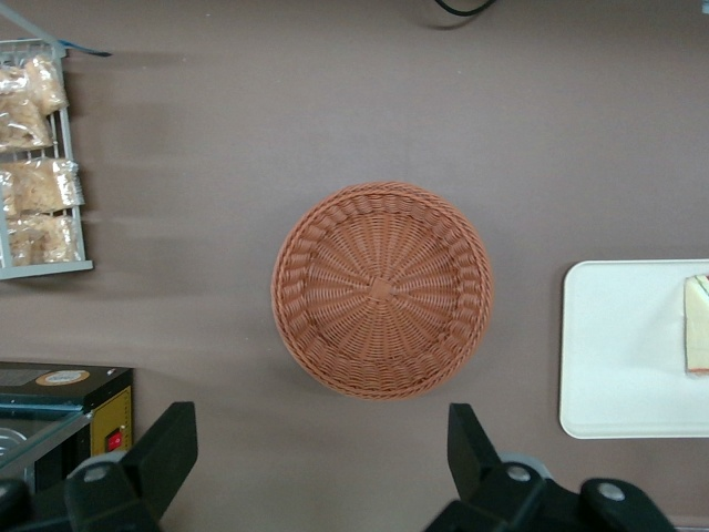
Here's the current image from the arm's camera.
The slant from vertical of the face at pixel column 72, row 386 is 2°.
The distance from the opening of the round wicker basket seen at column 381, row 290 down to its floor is 4.5 centimeters.
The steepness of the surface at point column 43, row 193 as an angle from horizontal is 1°.
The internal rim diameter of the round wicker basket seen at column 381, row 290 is 27.5 centimeters.
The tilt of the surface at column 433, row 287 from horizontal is 1°.
